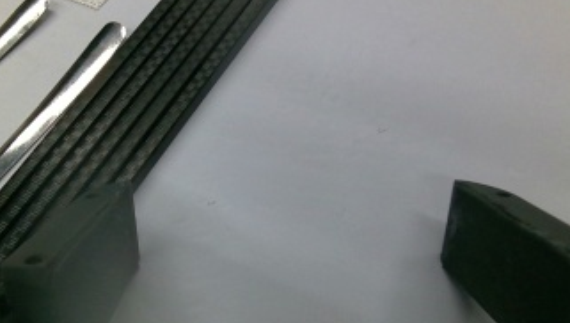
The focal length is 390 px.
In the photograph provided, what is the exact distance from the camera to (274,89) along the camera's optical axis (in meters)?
0.128

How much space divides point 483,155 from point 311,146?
0.051 m

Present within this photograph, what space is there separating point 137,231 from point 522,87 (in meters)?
0.129

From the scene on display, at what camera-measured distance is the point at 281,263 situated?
0.327 feet

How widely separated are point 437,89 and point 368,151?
0.114 feet

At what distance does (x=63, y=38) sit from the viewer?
0.136 meters

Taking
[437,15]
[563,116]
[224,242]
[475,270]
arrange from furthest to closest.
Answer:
[437,15] → [563,116] → [224,242] → [475,270]

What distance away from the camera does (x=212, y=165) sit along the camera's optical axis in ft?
0.370

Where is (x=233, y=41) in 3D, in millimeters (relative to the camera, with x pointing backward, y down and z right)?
(-132, -41, -18)

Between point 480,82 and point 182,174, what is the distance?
102 mm

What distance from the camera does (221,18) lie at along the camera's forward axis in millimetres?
136

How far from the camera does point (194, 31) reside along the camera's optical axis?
0.133 m

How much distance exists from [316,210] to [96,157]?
6.5cm

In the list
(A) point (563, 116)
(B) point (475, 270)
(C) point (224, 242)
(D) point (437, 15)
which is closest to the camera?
(B) point (475, 270)

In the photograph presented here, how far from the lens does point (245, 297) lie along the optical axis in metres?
0.095

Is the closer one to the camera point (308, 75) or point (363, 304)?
point (363, 304)

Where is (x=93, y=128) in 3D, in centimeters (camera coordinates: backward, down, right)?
(-11.2, -1.0, -5.8)

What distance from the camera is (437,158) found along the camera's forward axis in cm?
11.8

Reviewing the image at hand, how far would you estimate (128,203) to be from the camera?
0.271ft

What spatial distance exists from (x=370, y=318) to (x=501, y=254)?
0.115 ft

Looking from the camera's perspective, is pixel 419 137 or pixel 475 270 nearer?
pixel 475 270

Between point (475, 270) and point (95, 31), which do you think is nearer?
point (475, 270)

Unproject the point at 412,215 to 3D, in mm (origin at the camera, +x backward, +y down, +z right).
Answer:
(-109, 15, 35)
